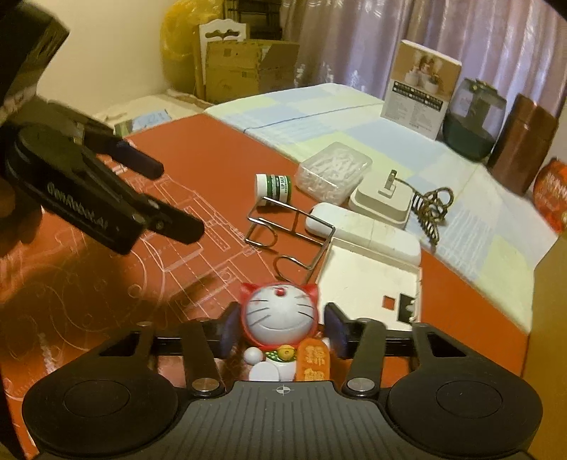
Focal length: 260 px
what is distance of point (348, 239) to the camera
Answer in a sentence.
By my estimate, point (348, 239) is 8.8 inches from the camera.

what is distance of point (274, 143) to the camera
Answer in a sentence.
By my estimate, point (274, 143) is 13.6 inches from the camera.

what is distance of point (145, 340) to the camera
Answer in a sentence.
By my estimate, point (145, 340) is 2.9 inches from the camera.

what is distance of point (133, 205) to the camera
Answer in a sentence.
By my estimate, point (133, 205) is 4.3 inches from the camera.

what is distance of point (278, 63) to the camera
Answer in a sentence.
By my estimate, point (278, 63) is 38.7 inches from the camera.

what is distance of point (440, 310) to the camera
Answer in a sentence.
By my estimate, point (440, 310) is 7.5 inches from the camera.

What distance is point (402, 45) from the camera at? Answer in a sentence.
Point (402, 45) sits 14.4 inches from the camera.

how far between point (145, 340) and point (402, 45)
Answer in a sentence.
distance from point (145, 340) to point (402, 45) is roughly 22.7 inches

